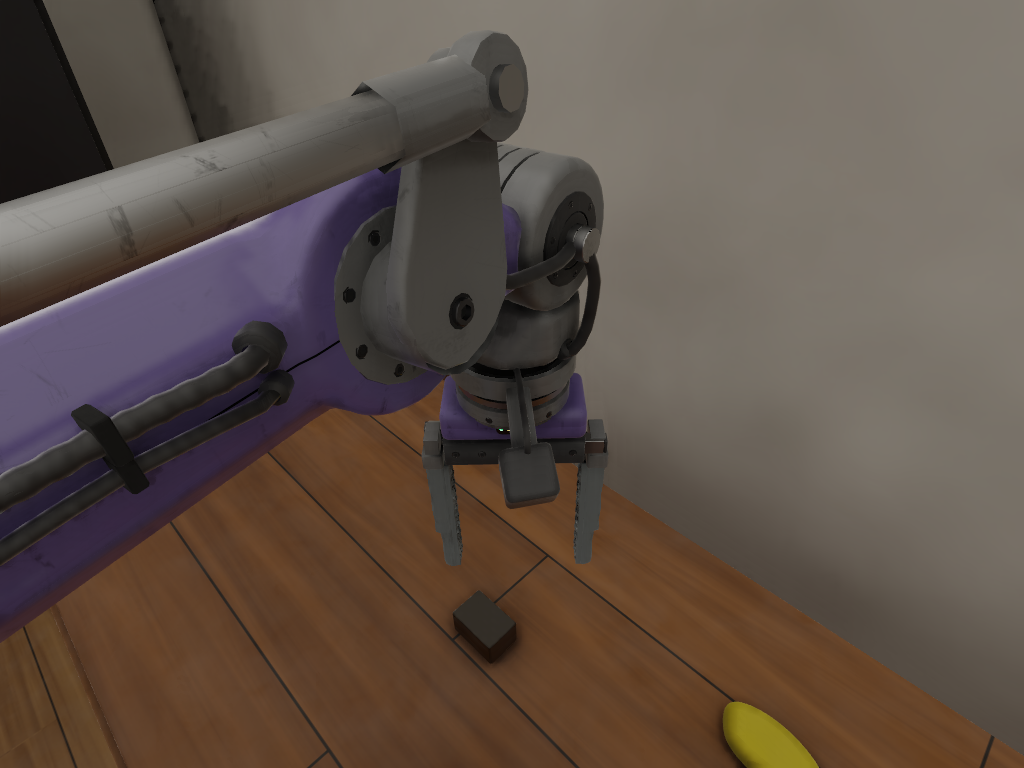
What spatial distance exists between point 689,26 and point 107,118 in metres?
1.807

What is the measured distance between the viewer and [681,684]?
0.518 metres

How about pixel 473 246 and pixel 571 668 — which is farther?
pixel 571 668

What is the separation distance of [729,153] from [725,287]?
174 millimetres

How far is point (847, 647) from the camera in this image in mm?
540

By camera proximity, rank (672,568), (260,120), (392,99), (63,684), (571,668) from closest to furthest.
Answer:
(392,99)
(571,668)
(672,568)
(63,684)
(260,120)

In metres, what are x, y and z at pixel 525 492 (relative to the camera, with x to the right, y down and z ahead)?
(0.006, 0.046, 0.258)

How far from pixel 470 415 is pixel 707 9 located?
0.608 m

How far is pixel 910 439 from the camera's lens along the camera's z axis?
728 mm

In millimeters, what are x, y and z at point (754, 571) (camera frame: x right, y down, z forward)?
(411, 318, 1023)

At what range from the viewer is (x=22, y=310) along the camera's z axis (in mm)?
84

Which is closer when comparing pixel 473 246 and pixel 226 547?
pixel 473 246

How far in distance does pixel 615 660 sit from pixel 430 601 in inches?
7.17

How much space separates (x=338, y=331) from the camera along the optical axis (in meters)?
0.174

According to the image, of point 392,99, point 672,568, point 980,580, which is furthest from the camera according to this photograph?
point 980,580

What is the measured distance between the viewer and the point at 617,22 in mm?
757

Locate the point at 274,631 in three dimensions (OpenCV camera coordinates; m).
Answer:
(-0.223, 0.233, 0.567)

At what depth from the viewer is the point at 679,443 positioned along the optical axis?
101.4 centimetres

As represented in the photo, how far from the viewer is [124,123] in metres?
1.814

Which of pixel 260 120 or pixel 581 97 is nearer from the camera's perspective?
pixel 581 97

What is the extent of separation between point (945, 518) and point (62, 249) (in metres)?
0.906

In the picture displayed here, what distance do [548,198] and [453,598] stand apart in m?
0.455

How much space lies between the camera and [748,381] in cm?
85.8
